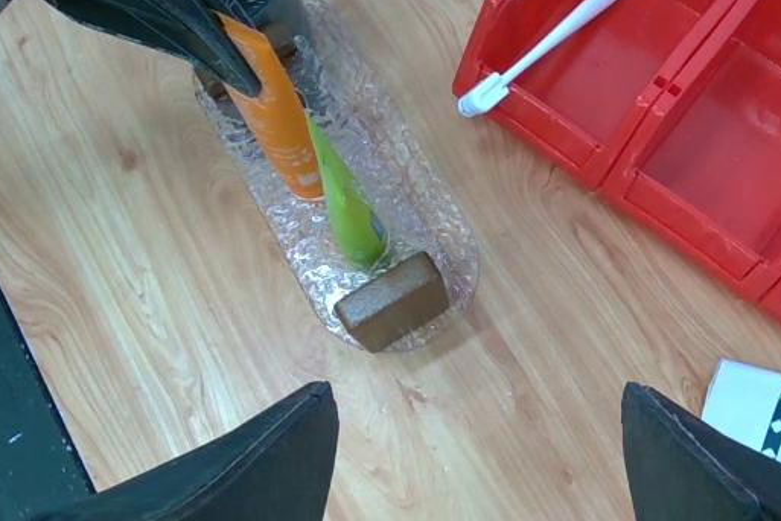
How far to the side of the end effector does the orange toothpaste lie (metres)? 0.090 metres to the left
How far must the arm move sideways so the gripper is aligned with the toothbrush seen at <489, 90> (metres)? 0.010 metres to the right
What distance along the pointing axis separates the jaws from the toothbrush seen at <489, 90> (metres)? 0.291 metres
How much reach is still needed along the approach axis to get level with the orange toothpaste (metres)? 0.178 metres
